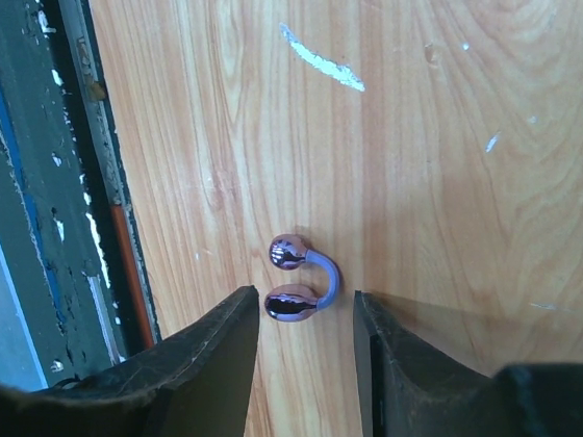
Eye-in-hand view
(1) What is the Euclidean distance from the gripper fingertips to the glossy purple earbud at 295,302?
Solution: The fingertips are 6 millimetres from the glossy purple earbud at 295,302.
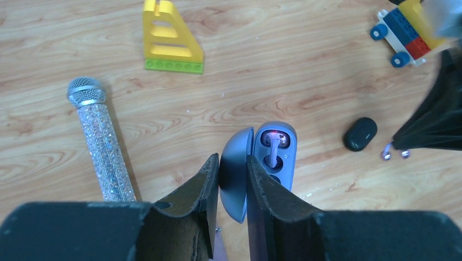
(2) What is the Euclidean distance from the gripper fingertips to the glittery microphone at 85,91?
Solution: The fingertips are 294 millimetres from the glittery microphone at 85,91.
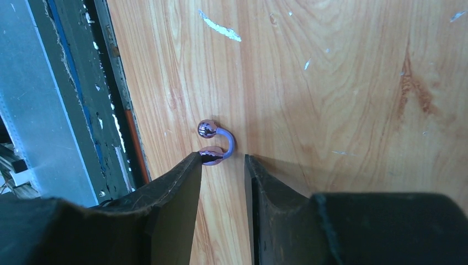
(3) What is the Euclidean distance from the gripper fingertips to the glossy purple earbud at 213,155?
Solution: The fingertips are 7 millimetres from the glossy purple earbud at 213,155.
